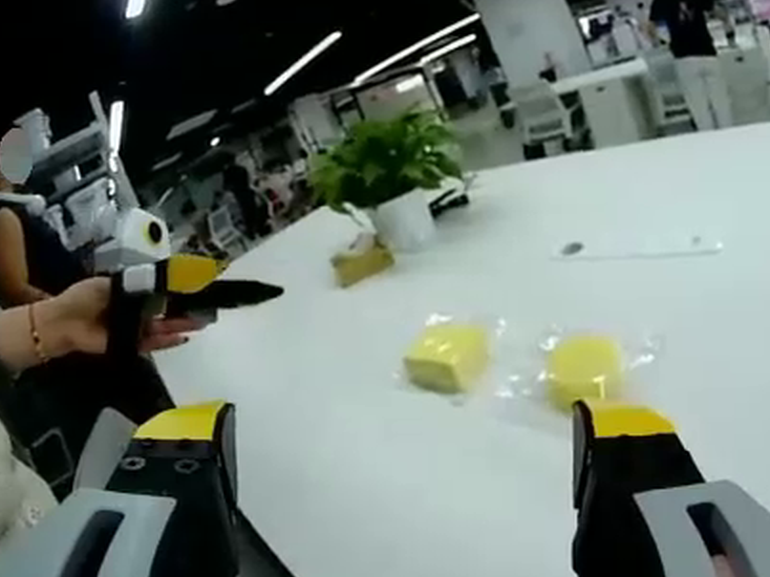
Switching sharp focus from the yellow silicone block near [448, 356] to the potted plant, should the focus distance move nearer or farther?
farther
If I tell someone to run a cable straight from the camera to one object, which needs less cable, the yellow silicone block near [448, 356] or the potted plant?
the yellow silicone block
